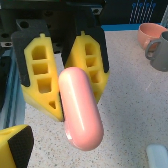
Where does the pink case at (80, 109) sit laterally compared with the fingertips? Answer: It's 0.013 m to the left.
Looking at this photo, what's the depth of the pink case at (80, 109)? Answer: About 0.099 m.
